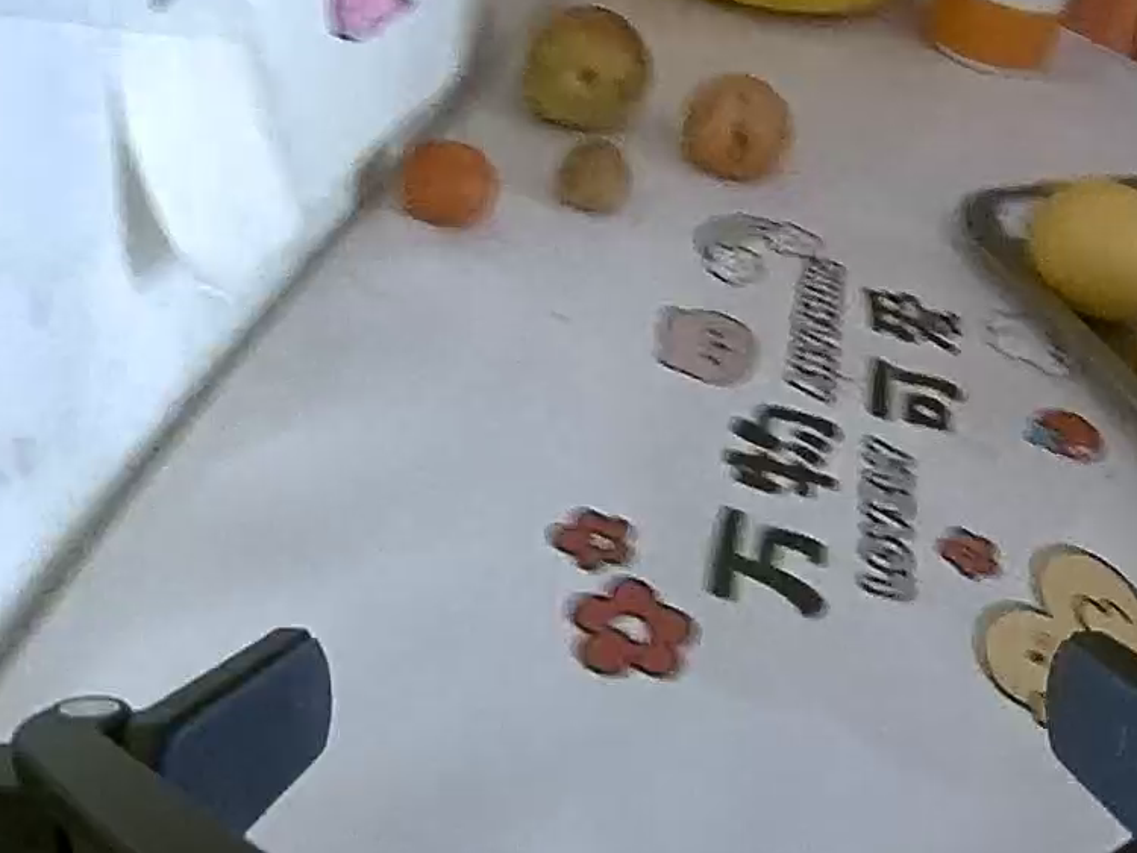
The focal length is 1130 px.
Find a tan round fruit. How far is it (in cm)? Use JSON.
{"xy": [736, 126], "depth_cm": 44.5}
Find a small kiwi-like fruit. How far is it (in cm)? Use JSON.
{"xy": [593, 171], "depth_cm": 41.1}
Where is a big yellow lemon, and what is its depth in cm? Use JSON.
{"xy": [1105, 250], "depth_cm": 40.2}
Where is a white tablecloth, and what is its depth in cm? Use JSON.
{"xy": [437, 771], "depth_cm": 22.7}
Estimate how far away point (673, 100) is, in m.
0.512
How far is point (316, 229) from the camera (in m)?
0.362
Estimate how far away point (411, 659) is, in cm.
24.9
